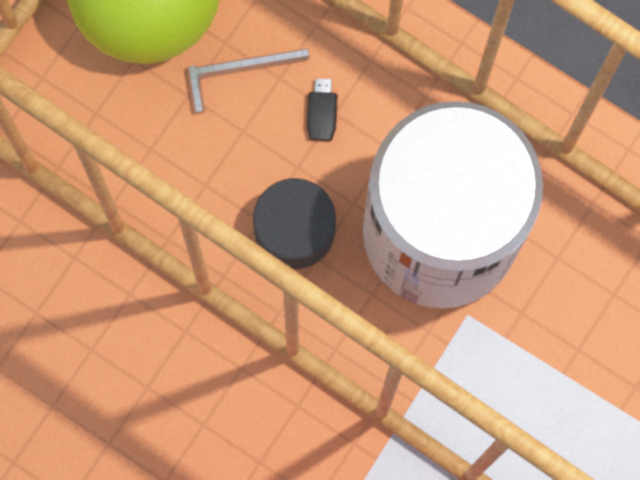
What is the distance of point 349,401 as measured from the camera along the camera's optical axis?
97.6 cm

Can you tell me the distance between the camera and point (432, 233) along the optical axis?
2.909 ft

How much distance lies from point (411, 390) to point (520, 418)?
0.173ft

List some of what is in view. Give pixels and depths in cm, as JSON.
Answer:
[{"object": "plug", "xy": [322, 111], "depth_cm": 100.3}, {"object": "can", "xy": [450, 203], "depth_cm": 88.9}]

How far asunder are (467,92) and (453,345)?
0.122 m

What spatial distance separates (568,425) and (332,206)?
0.151 m

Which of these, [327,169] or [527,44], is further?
[527,44]

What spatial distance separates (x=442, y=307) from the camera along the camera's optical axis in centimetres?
98.5

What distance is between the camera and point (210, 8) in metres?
0.975

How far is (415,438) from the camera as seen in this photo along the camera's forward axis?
0.970m

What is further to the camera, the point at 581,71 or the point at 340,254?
the point at 581,71

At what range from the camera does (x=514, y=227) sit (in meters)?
0.887

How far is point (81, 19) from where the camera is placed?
0.970 meters

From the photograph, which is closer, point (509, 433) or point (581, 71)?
point (509, 433)

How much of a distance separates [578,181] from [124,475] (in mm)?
257

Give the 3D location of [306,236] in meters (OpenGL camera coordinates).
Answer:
(-0.006, 0.002, -0.970)

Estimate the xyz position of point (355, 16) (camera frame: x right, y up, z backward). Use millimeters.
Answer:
(17, 108, -1011)

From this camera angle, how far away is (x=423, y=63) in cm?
100.7
